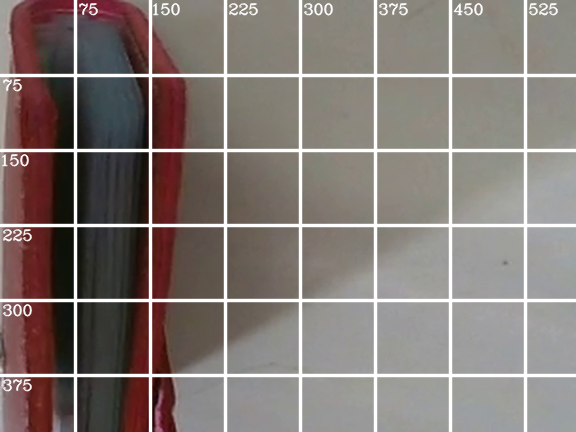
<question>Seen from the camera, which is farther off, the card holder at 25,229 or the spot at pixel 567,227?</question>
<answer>The spot at pixel 567,227.</answer>
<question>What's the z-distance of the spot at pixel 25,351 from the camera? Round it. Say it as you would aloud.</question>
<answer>Ten centimetres.</answer>
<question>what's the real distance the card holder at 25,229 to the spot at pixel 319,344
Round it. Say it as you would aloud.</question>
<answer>Nine centimetres.</answer>
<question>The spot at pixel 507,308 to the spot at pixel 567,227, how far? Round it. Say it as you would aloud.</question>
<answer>Two centimetres.</answer>
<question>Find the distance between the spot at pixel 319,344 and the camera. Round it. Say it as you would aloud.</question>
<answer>Seventeen centimetres.</answer>
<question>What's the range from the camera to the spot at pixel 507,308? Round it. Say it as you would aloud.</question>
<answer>Sixteen centimetres.</answer>
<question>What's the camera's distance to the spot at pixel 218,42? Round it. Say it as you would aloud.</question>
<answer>Fourteen centimetres.</answer>
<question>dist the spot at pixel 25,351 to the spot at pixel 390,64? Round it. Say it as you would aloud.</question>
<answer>Eight centimetres.</answer>
